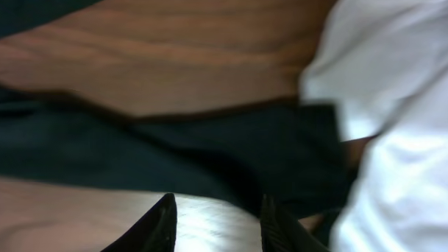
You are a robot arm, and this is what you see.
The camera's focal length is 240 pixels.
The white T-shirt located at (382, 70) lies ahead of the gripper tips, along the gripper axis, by 11 cm.
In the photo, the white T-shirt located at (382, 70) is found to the right of the gripper.
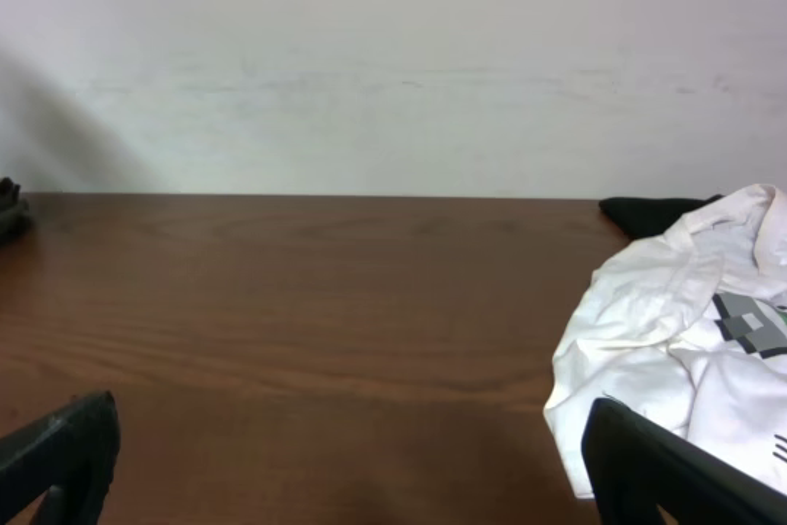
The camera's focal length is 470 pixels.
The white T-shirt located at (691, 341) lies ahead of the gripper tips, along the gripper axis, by 21 cm.
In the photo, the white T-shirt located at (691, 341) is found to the right of the gripper.
